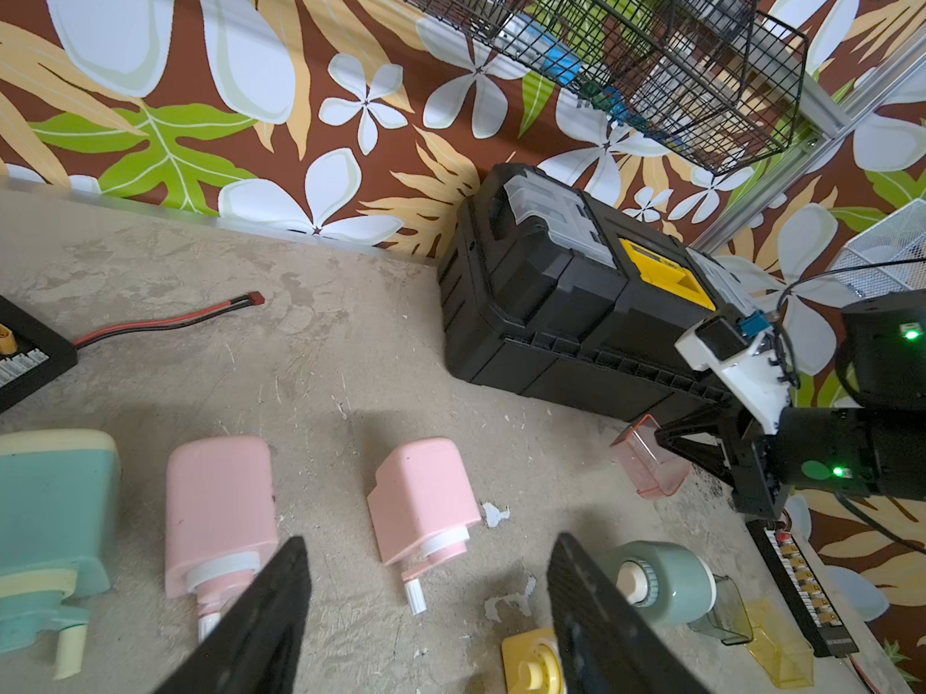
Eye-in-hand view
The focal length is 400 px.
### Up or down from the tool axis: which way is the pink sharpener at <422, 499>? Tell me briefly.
It's down.

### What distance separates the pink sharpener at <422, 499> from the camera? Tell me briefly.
27.0 centimetres, roughly.

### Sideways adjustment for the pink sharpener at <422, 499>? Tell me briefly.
Should be 0.9 centimetres left.

